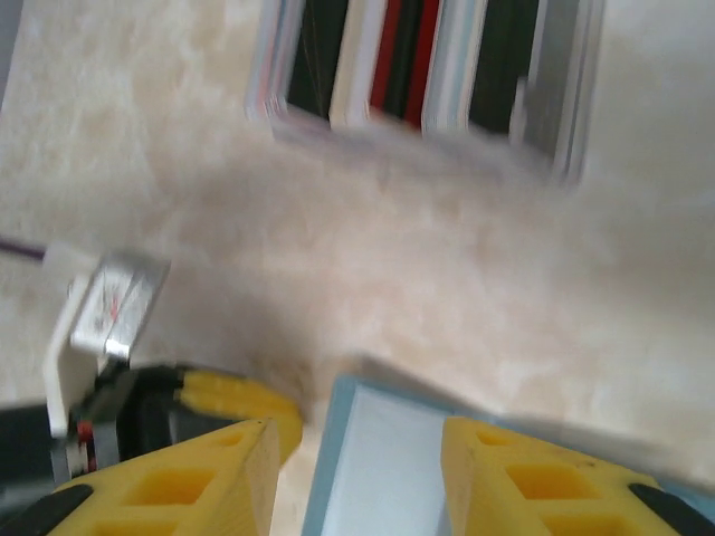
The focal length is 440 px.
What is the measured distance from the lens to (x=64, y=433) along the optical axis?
17.5cm

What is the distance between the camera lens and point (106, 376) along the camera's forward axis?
0.213 m

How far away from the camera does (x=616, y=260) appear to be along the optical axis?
0.175m

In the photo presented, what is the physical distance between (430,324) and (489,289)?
3.3cm

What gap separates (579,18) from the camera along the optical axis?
194 millimetres

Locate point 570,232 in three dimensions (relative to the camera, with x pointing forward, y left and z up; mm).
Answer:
(185, -90, 17)

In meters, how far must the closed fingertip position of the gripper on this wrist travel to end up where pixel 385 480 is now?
0.125

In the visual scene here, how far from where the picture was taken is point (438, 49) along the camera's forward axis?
6.42 inches

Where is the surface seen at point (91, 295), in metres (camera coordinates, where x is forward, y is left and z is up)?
(0.173, 0.106, -0.009)

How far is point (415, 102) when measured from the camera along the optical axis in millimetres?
169

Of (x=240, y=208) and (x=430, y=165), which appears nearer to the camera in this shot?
(x=430, y=165)

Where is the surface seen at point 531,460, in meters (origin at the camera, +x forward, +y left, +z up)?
(0.071, -0.028, -0.031)

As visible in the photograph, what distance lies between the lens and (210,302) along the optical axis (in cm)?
29.0

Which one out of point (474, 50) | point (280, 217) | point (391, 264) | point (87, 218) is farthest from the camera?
point (87, 218)

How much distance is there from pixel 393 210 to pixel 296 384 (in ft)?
0.362

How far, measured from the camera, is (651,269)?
0.554ft

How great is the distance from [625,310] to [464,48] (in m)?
0.118

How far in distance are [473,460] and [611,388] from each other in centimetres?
12.8

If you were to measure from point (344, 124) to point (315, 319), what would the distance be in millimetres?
114

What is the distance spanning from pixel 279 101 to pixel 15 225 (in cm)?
43.4

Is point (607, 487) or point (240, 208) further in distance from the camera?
point (240, 208)

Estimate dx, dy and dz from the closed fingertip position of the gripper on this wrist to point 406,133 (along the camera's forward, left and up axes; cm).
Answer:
(7.8, -1.8, 9.0)

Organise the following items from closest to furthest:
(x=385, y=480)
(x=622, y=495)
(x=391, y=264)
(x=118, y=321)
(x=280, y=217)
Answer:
(x=622, y=495) < (x=118, y=321) < (x=385, y=480) < (x=391, y=264) < (x=280, y=217)

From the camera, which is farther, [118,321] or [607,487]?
[118,321]

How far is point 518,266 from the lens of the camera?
0.194m

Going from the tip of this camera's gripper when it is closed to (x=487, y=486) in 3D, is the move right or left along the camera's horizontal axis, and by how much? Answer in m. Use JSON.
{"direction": "right", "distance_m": 0.019}

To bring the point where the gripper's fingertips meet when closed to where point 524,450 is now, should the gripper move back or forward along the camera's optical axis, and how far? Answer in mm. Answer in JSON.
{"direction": "back", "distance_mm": 19}
